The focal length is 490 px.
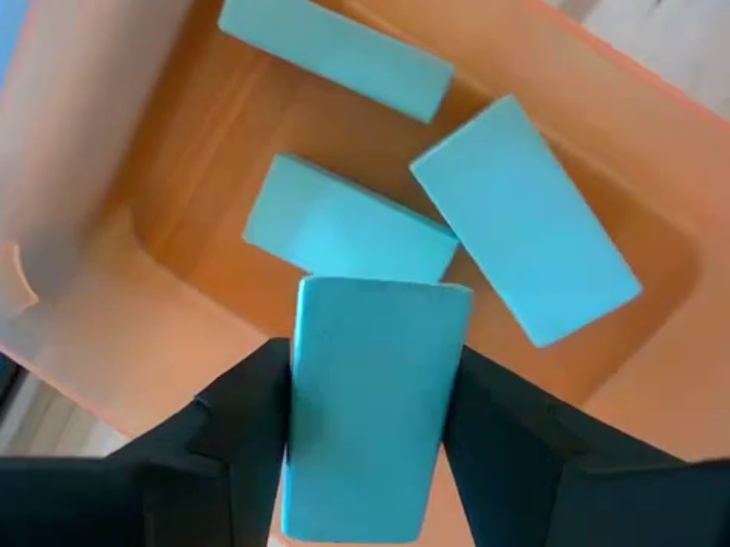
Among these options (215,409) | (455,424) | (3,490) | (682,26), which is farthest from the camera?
(682,26)

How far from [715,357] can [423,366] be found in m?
0.125

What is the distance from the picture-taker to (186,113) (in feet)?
0.522

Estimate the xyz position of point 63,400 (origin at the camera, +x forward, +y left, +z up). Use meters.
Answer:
(0.199, 0.129, -0.054)

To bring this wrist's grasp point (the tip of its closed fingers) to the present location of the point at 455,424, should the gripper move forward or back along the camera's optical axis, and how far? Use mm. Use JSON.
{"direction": "back", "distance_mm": 19}

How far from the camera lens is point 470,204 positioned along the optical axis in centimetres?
12.9

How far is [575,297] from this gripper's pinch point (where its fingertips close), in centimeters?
5.9

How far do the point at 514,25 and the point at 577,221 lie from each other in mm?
62

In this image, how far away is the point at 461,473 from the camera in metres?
0.090

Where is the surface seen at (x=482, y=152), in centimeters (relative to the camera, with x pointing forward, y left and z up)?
(12.4, -2.9, 3.0)

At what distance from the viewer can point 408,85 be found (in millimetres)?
122

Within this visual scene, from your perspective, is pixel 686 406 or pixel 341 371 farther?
pixel 686 406

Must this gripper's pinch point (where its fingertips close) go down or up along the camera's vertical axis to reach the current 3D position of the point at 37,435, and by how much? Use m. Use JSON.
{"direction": "down", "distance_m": 0.053}

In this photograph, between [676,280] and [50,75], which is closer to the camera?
[50,75]

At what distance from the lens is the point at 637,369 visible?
16.7 centimetres

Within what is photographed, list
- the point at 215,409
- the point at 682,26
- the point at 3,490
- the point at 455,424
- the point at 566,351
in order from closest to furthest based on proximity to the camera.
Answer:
the point at 3,490 → the point at 215,409 → the point at 455,424 → the point at 682,26 → the point at 566,351

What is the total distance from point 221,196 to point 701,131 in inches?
5.78

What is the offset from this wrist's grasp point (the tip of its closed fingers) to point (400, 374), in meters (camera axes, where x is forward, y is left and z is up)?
(-0.021, -0.006, 0.002)

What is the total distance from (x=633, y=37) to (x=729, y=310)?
87mm

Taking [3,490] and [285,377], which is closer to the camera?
[3,490]

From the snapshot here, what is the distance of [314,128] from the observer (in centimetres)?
15.7

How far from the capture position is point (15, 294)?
12.6cm

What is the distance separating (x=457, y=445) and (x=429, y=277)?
6.6cm

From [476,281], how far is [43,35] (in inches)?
5.35

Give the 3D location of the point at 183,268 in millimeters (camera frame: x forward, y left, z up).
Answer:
(176, 67, 2)

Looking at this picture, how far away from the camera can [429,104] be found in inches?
4.83

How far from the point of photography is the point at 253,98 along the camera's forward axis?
15.6 cm
